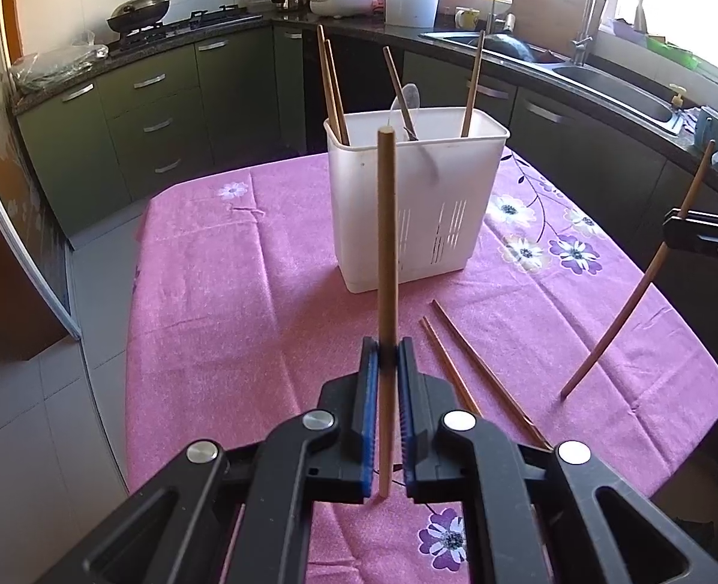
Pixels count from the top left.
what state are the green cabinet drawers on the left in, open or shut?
shut
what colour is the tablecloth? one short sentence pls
The tablecloth is pinkish purple.
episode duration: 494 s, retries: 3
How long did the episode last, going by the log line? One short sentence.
The episode lasted 494 s.
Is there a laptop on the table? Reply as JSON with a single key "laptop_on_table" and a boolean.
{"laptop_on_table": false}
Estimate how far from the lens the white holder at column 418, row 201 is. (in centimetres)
Approx. 29.0 cm
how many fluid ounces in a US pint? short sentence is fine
There are 16 US fluid ounces in a US pint.
